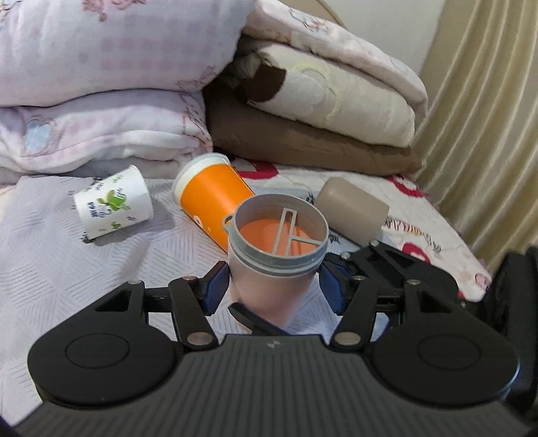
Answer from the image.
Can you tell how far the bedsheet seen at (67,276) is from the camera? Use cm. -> I'd estimate 18.4 cm.
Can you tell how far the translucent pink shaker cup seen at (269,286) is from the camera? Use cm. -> I'd estimate 13.4 cm.
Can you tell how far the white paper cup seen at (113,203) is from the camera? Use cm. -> I'd estimate 22.3 cm.
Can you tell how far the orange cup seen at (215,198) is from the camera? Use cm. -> I'd estimate 27.4 cm.
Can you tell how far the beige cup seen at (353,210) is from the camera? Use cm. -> I'd estimate 36.0 cm.
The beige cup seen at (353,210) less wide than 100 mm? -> yes
